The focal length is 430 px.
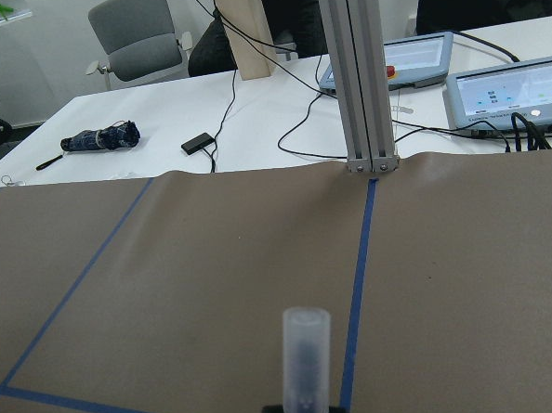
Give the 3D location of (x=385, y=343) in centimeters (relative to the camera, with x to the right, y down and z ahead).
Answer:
(10.5, 13.3, 41.8)

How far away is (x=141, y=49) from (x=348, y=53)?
2190 millimetres

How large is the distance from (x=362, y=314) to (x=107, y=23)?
2.42 metres

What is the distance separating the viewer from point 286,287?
503 mm

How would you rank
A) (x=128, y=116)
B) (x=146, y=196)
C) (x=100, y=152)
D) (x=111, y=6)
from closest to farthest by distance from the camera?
(x=146, y=196), (x=100, y=152), (x=128, y=116), (x=111, y=6)

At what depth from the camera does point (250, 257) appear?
21.88 inches

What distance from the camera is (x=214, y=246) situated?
592mm

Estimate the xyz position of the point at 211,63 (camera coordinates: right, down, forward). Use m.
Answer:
(-0.216, -0.480, 1.426)

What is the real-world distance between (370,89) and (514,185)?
0.691ft

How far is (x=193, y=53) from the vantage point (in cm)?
148.9

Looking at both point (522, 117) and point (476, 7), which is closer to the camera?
point (522, 117)

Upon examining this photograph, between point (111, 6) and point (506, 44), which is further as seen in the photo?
point (111, 6)

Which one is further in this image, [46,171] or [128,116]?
[128,116]

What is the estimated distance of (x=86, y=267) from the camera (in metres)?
0.63

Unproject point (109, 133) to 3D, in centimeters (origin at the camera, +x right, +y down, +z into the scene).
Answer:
(-44.5, -19.6, 113.4)

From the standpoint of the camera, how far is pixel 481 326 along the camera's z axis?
0.41 metres

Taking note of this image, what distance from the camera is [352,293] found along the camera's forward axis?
472 millimetres

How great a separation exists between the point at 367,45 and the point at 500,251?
0.27m

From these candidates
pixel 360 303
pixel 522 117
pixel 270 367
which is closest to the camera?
pixel 270 367

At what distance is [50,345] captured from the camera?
0.53 meters

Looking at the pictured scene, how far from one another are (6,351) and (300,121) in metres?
0.72

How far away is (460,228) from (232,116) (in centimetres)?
74.7

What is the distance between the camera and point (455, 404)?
0.36 metres
